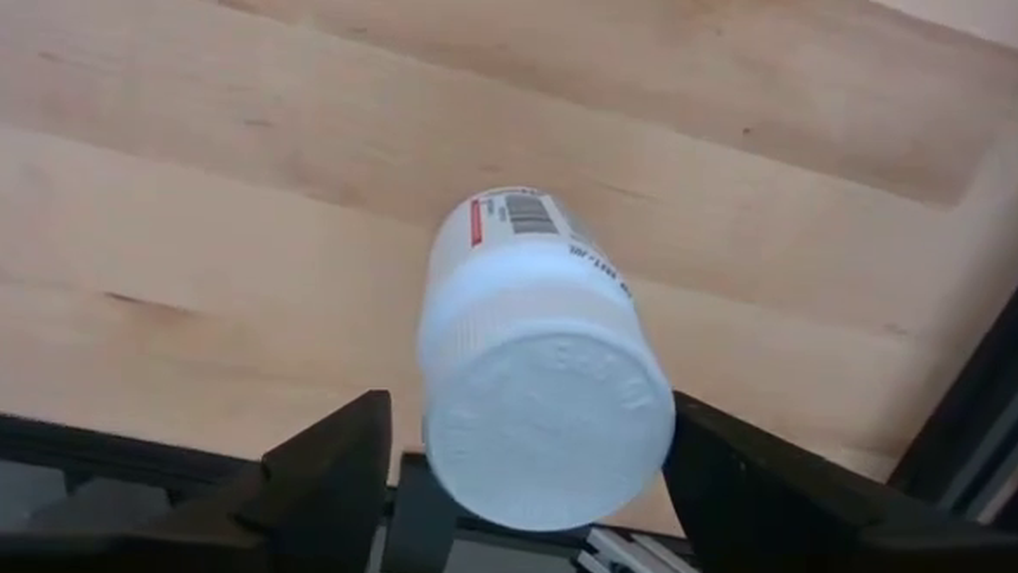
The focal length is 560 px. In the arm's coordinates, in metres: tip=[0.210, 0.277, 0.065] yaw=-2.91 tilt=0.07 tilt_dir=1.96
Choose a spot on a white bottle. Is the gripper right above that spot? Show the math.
White bottle: at (544, 390)
Spot straight below the gripper: (532, 411)
Offset right in the image ≈ 0.000 m
Offset up in the image ≈ 0.016 m
Image right, in the arm's axes = (cos(yaw), sin(yaw)) = (cos(-2.91), sin(-2.91)) = (-0.973, -0.230)
Image up, in the arm's axes = (-sin(yaw), cos(yaw)) = (0.230, -0.973)
Move = offset right * image right + offset up * image up = 0.000 * (-0.973, -0.230) + 0.016 * (0.230, -0.973) = (0.004, -0.016) m
Goal = tip + move = (0.210, 0.277) + (0.004, -0.016) = (0.214, 0.261) m
Length of the move = sqrt(0.004^2 + (-0.016)^2) = 0.016 m
Lined up (within 0.02 m)? 0.016 < 0.02, so yes
